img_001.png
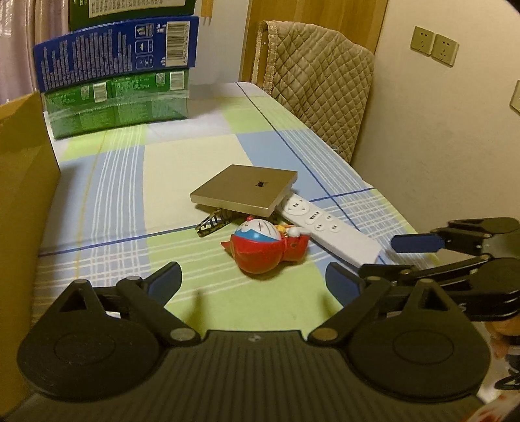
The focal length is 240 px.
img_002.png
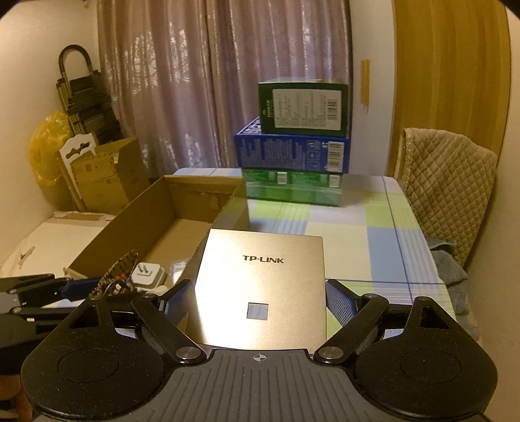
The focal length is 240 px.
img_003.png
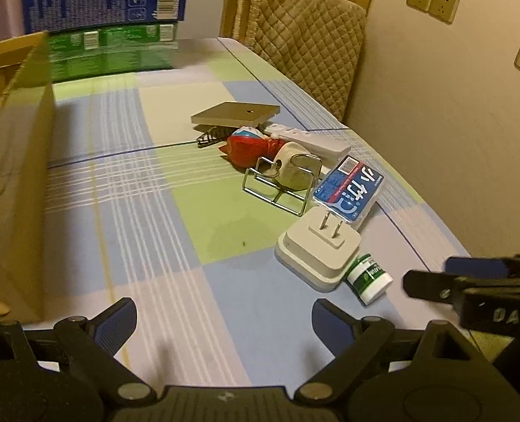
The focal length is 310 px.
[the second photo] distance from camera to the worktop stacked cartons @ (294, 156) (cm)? 56.4 centimeters
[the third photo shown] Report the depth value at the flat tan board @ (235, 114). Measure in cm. 37.6 centimeters
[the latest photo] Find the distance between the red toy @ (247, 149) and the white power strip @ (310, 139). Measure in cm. 8.3 centimeters
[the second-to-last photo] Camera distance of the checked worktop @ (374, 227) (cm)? 53.7 centimeters
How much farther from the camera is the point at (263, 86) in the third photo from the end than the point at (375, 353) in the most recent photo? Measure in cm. 50.0 centimeters
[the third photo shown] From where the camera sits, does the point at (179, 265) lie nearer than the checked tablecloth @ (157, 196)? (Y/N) Y
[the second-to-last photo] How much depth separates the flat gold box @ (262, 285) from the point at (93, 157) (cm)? 93.8 centimeters
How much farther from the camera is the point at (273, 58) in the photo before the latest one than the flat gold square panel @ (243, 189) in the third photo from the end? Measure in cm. 99.1 centimeters
